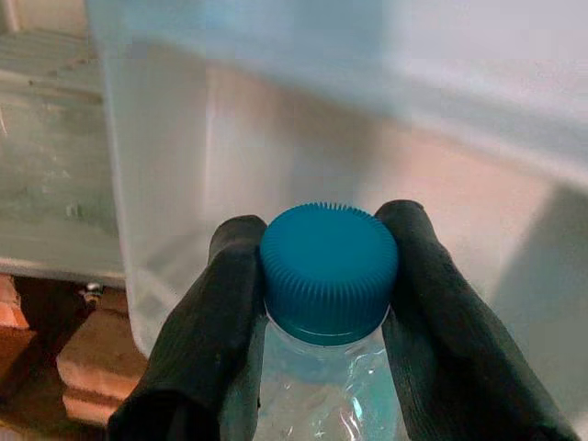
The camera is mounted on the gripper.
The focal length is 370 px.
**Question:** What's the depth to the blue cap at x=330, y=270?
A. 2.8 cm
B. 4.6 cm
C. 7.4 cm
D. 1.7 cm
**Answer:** C

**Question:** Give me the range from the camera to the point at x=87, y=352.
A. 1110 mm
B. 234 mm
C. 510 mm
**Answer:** C

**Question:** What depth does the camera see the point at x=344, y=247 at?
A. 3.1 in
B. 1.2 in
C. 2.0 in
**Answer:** A

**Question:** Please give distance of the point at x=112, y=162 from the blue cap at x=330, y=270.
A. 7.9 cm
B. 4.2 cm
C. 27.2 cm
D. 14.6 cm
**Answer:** C

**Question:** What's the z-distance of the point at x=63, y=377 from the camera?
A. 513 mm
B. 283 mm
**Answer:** A

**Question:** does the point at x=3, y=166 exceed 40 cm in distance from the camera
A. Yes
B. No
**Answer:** A

